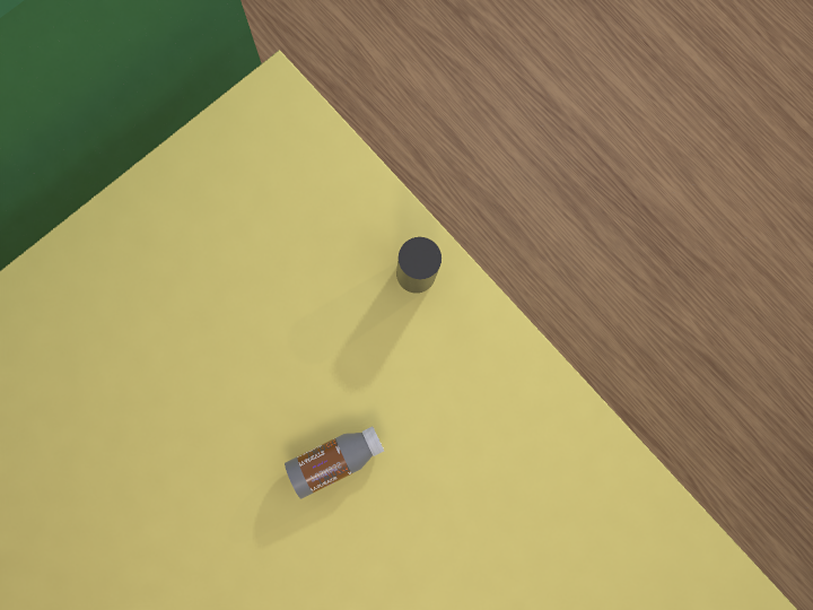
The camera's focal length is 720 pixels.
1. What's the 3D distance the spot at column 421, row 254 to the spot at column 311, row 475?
about 26 centimetres
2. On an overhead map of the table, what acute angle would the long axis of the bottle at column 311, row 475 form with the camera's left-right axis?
about 26°
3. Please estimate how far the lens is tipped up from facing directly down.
about 10°
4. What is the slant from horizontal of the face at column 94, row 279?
about 0°
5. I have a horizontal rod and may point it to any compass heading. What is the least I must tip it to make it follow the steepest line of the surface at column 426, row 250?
about 0°
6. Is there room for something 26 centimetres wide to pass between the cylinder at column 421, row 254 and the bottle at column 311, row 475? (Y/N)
N
